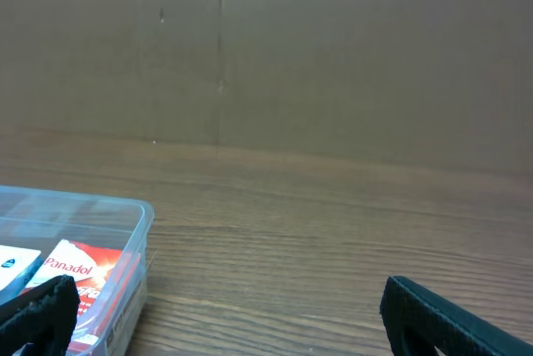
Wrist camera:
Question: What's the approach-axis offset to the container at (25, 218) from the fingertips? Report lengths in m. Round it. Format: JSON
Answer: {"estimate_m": 0.18}

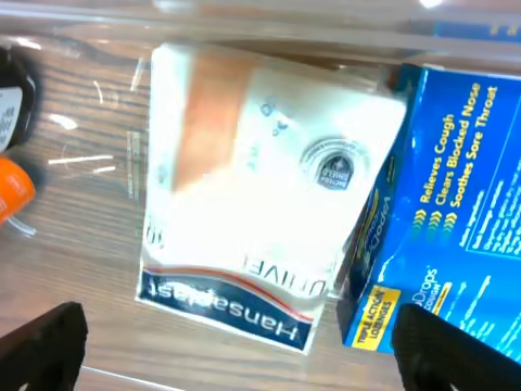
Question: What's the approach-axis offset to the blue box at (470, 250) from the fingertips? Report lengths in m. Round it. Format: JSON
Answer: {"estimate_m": 0.03}

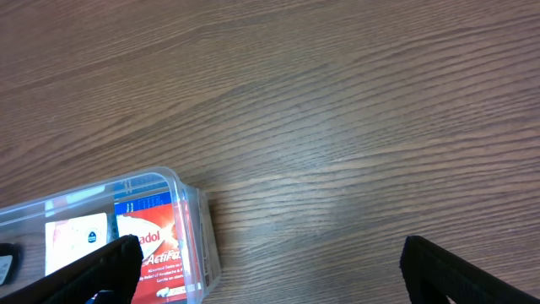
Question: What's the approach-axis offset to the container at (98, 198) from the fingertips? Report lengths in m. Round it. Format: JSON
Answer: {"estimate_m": 0.16}

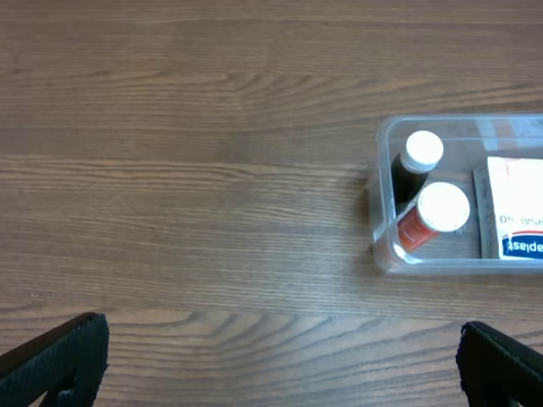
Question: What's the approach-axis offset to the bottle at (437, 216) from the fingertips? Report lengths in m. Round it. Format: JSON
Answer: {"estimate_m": 0.15}

